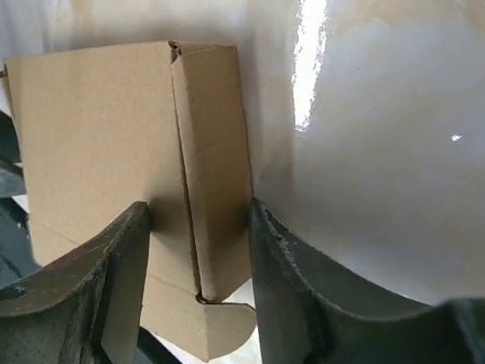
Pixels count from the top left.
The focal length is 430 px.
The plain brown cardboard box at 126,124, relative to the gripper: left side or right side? Left.
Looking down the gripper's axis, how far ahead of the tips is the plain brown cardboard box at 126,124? 2.3 centimetres.
